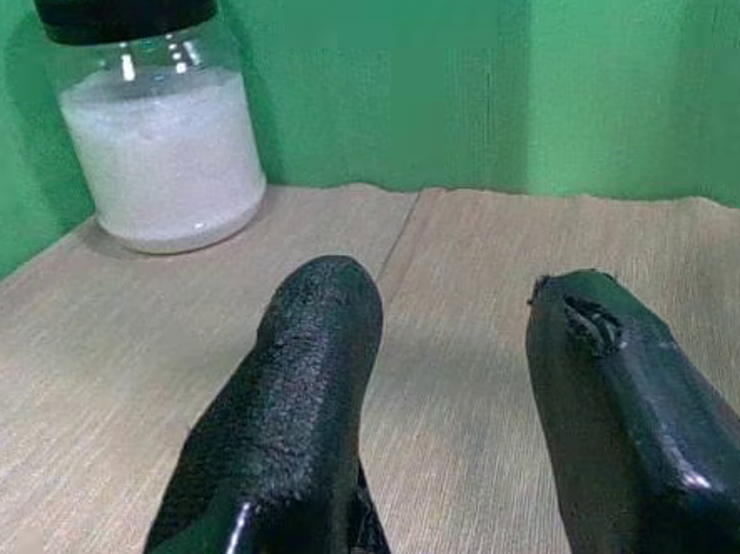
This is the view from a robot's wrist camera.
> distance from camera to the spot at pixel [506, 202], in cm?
41.3 centimetres
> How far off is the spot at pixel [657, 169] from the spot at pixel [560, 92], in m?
0.074 metres
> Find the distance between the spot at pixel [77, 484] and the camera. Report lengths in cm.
27.6 centimetres
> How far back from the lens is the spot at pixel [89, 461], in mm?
285 millimetres
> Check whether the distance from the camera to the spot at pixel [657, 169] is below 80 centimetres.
Yes
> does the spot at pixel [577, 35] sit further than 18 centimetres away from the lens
Yes
